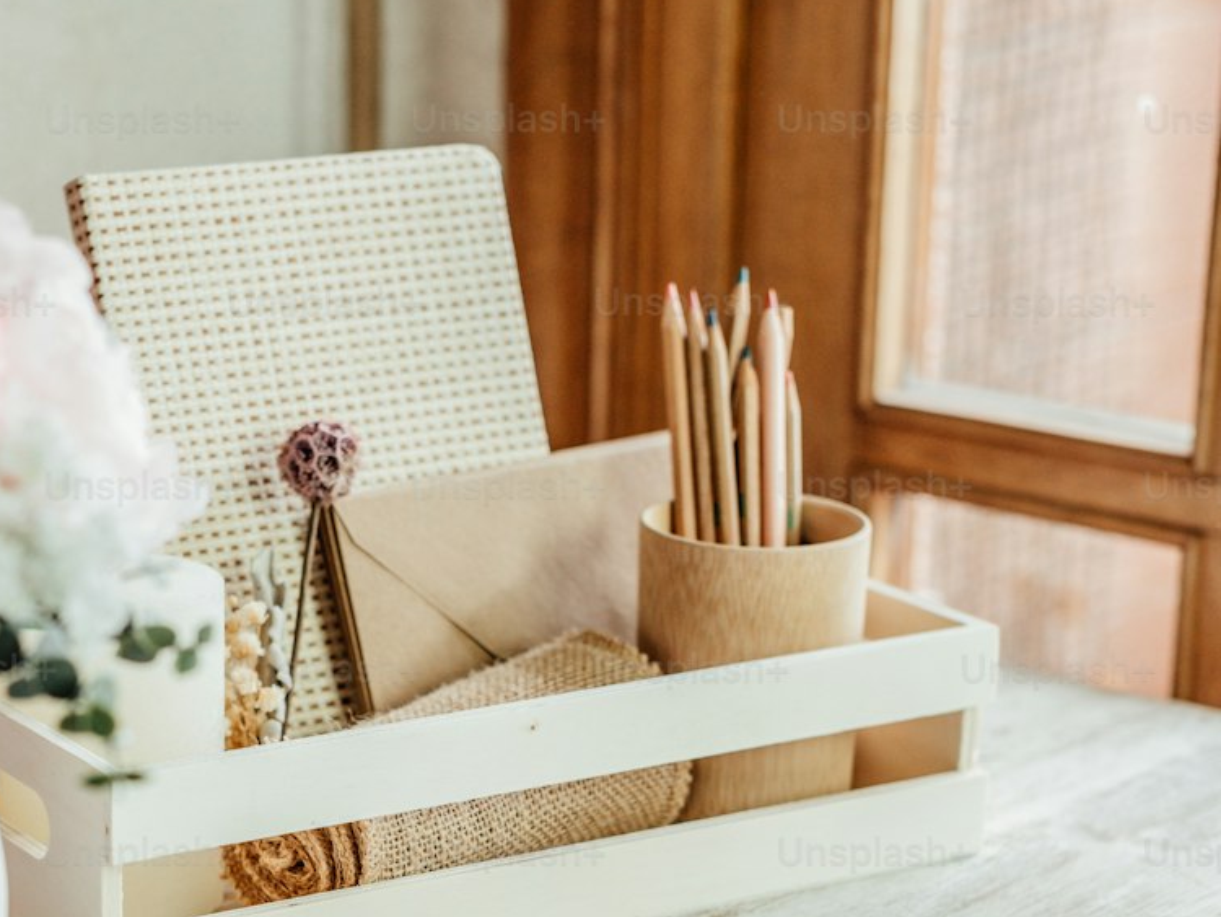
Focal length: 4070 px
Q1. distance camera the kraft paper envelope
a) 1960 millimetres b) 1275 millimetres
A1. b) 1275 millimetres

